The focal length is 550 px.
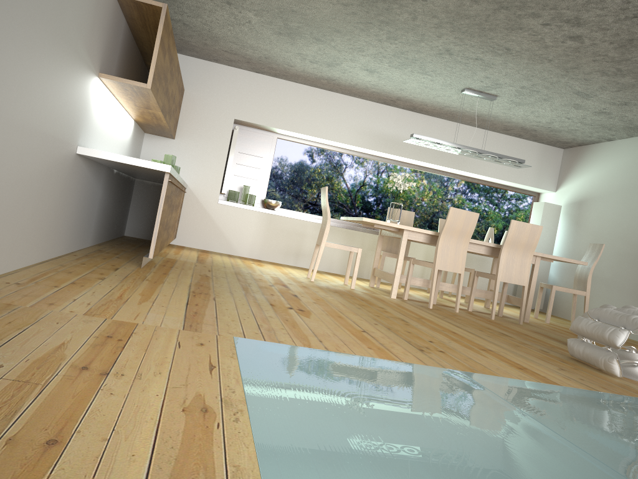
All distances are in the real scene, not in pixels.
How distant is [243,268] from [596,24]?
152 inches

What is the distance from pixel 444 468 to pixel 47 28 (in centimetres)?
276

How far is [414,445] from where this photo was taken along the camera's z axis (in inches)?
60.8

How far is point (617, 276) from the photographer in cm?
676

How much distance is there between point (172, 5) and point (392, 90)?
9.27 ft

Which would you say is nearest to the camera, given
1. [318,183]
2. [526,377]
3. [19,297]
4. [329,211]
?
[19,297]

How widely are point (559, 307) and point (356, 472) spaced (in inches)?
285

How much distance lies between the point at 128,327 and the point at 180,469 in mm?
1239

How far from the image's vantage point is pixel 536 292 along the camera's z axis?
308 inches

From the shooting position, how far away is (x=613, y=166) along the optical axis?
7.20m

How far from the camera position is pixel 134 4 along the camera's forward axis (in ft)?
13.9

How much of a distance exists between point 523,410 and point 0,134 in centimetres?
254

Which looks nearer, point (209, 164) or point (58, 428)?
point (58, 428)

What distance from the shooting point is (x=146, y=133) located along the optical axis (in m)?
7.13

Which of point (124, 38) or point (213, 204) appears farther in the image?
point (213, 204)

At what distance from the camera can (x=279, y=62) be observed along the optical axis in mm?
6707

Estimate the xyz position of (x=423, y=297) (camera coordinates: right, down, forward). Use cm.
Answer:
(124, 89, 659)

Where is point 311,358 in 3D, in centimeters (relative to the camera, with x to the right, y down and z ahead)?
(-3, 57, 233)

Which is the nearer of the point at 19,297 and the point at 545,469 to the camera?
the point at 545,469

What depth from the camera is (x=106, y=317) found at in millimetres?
2360

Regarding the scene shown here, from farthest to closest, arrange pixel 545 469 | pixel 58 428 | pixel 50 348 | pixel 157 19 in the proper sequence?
pixel 157 19, pixel 50 348, pixel 545 469, pixel 58 428

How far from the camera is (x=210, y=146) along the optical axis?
287 inches

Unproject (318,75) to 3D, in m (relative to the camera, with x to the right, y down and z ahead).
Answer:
(-0.01, -1.85, 6.95)
